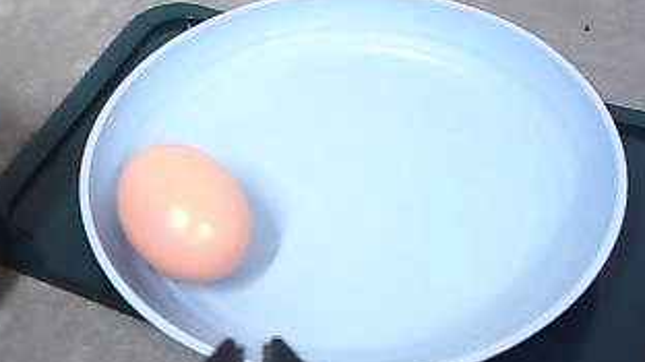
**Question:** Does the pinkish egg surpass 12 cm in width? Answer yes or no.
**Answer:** No.

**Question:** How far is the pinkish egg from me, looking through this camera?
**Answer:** Roughly 32.1 cm.

